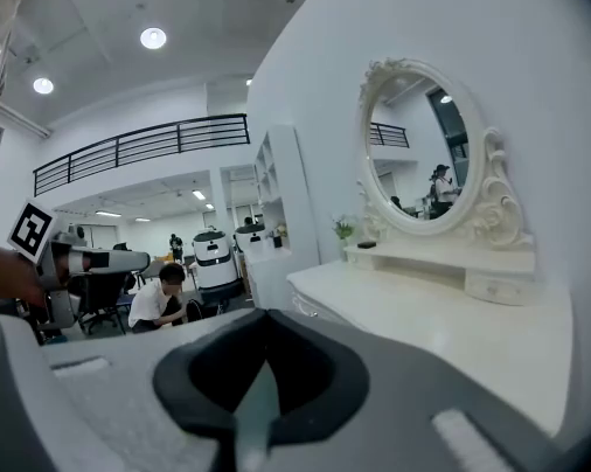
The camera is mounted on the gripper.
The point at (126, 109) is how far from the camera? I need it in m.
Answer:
About 2.56 m.
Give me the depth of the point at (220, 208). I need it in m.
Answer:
About 3.39 m.
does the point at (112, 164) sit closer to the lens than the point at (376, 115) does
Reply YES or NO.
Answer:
NO.
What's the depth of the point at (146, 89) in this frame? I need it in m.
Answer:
About 2.55 m.
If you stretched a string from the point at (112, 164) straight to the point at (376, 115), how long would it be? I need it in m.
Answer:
About 4.99 m.
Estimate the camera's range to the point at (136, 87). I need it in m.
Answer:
About 2.35 m.
